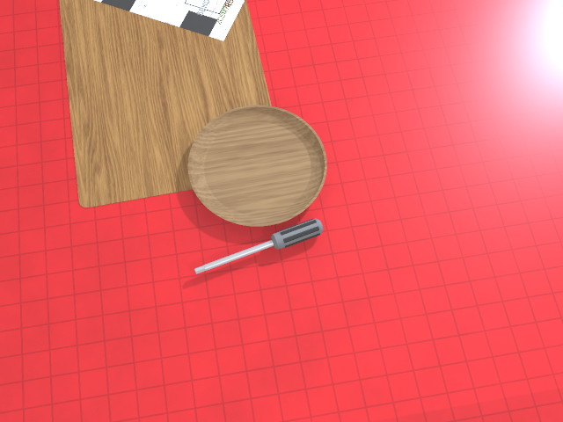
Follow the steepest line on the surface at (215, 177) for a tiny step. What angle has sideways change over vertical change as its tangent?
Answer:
~90 deg
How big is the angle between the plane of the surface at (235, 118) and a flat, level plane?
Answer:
~28 deg
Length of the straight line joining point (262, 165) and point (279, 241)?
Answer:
~0.097 metres
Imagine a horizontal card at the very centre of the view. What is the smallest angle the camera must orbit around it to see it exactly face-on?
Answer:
~26 deg
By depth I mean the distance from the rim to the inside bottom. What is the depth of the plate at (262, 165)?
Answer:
~0.009 metres
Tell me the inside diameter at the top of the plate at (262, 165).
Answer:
~0.143 metres
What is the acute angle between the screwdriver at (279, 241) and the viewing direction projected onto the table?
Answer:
~67 deg
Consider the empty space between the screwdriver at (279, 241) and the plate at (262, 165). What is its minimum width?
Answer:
~0.007 metres
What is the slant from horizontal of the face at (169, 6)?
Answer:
~0 deg
